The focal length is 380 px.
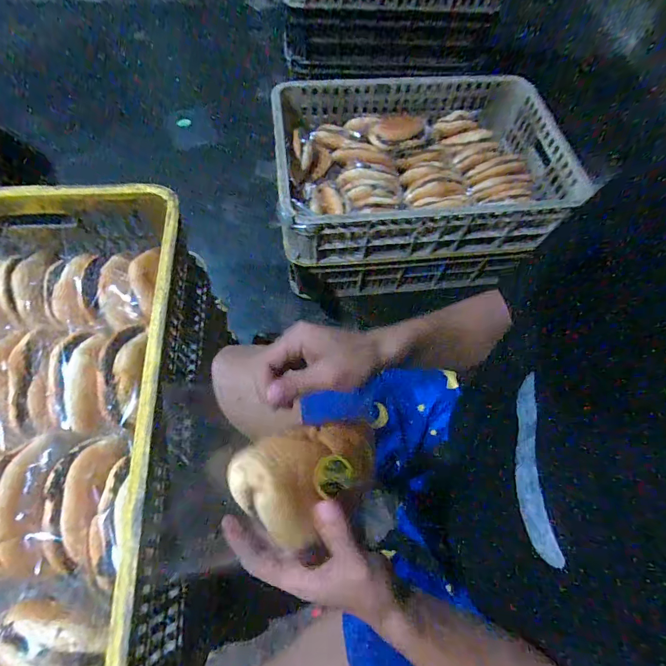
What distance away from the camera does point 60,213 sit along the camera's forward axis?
0.528 meters

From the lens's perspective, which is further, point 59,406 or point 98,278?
point 98,278

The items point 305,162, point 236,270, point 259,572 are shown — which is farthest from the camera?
point 236,270

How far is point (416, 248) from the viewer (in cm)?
81.0

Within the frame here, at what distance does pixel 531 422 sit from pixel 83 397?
47.7cm

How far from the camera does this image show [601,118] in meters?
0.727

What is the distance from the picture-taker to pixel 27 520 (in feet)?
1.283

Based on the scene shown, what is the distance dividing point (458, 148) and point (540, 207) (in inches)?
11.10

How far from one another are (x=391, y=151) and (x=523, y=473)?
77.3cm

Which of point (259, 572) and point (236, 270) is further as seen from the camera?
point (236, 270)

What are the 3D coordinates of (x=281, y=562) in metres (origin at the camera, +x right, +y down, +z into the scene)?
(-0.037, 0.164, 0.272)

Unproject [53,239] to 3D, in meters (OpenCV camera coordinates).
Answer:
(-0.411, -0.137, 0.562)

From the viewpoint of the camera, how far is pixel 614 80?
673 millimetres

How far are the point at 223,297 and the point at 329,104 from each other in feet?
1.910

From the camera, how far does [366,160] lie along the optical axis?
33.97 inches

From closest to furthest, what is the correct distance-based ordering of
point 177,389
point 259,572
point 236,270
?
point 259,572
point 177,389
point 236,270

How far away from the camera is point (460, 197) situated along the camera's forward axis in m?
0.843

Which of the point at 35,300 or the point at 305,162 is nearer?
the point at 35,300

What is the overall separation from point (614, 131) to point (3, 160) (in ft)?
4.444

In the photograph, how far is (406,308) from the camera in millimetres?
1020

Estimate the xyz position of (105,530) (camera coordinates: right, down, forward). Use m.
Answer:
(-0.227, 0.197, 0.382)

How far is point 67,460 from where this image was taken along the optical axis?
0.421 m

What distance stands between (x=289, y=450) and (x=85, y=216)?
48.4 cm
